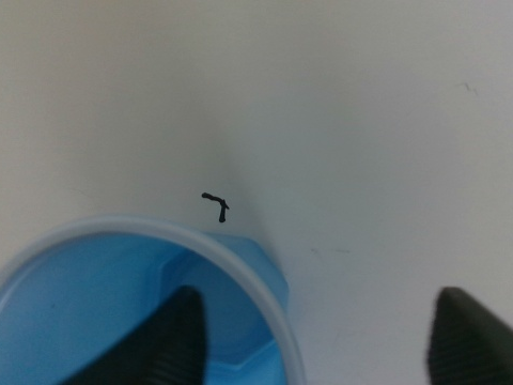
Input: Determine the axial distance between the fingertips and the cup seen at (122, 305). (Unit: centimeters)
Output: It's 3.6 cm.
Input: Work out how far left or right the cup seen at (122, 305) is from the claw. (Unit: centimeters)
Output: Just about 6.3 cm left.
